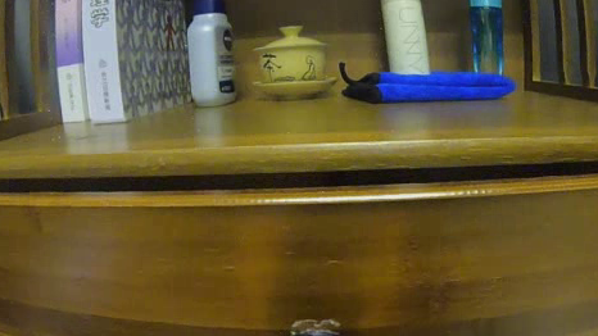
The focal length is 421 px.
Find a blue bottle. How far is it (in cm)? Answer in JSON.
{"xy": [487, 29], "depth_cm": 38.3}
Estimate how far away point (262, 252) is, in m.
0.141
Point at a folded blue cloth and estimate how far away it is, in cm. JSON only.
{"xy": [430, 86], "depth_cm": 33.6}
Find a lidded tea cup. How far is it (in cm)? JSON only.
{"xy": [293, 61], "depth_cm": 37.8}
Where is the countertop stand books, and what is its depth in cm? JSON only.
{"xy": [124, 9], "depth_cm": 30.3}
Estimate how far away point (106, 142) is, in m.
0.222
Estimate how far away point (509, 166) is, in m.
0.179
